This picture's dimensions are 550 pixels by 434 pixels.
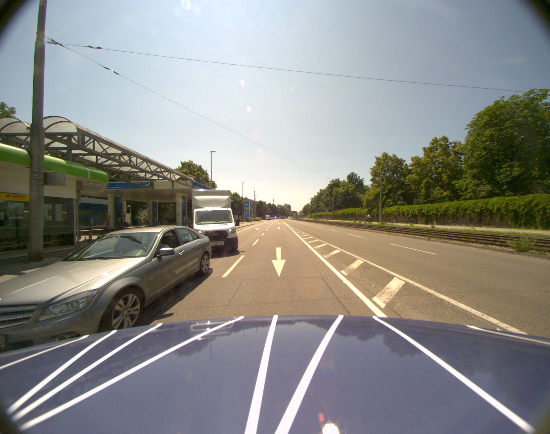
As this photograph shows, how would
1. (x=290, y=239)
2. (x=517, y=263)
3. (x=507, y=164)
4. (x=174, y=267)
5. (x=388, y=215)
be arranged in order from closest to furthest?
1. (x=174, y=267)
2. (x=517, y=263)
3. (x=290, y=239)
4. (x=507, y=164)
5. (x=388, y=215)

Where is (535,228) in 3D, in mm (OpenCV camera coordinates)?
(21528, 748, 16040)

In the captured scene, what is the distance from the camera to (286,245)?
11.3m

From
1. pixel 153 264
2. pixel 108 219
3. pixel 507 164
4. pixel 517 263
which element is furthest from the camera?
pixel 108 219

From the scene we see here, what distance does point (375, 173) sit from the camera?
143ft

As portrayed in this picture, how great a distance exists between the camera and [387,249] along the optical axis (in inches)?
368

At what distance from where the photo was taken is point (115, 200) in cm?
2569

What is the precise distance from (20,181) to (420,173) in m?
46.5

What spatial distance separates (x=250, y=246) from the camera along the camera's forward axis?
1141cm

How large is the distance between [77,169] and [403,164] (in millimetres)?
50059

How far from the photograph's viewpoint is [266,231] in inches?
878

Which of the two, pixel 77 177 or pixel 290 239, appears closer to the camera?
pixel 77 177

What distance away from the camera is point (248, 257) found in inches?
323

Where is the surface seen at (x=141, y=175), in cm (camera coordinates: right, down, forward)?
(-1316, -431, 1894)

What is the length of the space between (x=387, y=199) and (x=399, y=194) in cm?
230

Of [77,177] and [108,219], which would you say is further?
[108,219]

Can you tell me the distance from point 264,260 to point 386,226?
1032 inches

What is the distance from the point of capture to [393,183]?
40.7m

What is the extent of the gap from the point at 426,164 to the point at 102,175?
44.5m

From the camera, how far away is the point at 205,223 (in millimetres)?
9978

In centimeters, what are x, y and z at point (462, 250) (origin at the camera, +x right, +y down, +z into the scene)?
(867, 145, 896)

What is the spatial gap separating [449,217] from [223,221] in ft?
91.5
